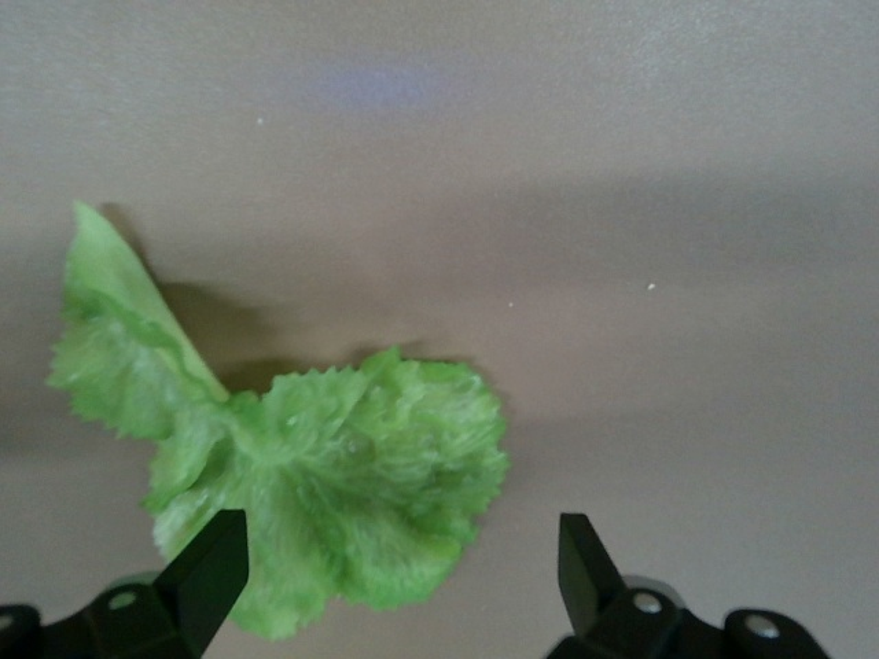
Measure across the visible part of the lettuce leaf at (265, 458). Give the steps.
Real size ~ 14.9 cm
Edge pixels: (52, 369), (466, 543)
Size in the image = sqrt((466 - 52)**2 + (543 - 369)**2) = 449 px
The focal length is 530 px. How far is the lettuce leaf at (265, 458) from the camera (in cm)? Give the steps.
Depth = focal length * real size / size in the image = 530 * 14.9 / 449 = 17.6 cm
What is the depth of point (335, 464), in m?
0.178
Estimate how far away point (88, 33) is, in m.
0.141
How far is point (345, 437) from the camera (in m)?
0.176
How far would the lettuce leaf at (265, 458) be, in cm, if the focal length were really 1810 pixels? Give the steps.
Depth = focal length * real size / size in the image = 1810 * 14.9 / 449 = 60.1 cm
